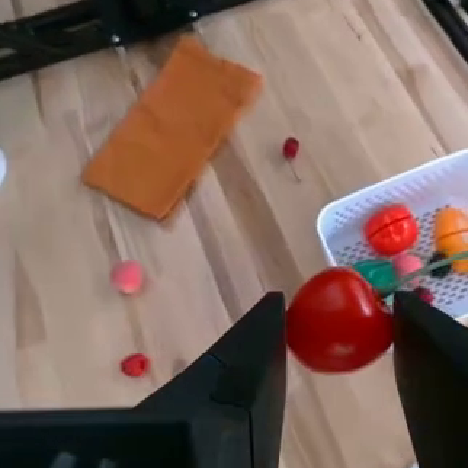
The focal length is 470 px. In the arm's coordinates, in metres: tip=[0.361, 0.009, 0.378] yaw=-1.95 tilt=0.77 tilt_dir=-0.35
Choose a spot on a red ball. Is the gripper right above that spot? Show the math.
Red ball: at (337, 320)
Where the gripper would land: (346, 313)
Offset right in the picture ≈ -0.002 m
Offset up in the picture ≈ -0.005 m
Picture right, in the arm's axes = (cos(yaw), sin(yaw)) = (cos(-1.95), sin(-1.95)) = (-0.370, -0.929)
Picture up, in the arm's axes = (-sin(yaw), cos(yaw)) = (0.929, -0.370)
Move = offset right * picture right + offset up * picture up = -0.002 * (-0.370, -0.929) + (-0.005) * (0.929, -0.370) = (-0.004, 0.004) m
Target = tip + move = (0.361, 0.009) + (-0.004, 0.004) = (0.357, 0.013) m
Length of the move = sqrt((-0.004)^2 + 0.004^2) = 0.006 m
Lined up (within 0.02 m)? 0.006 < 0.02, so yes
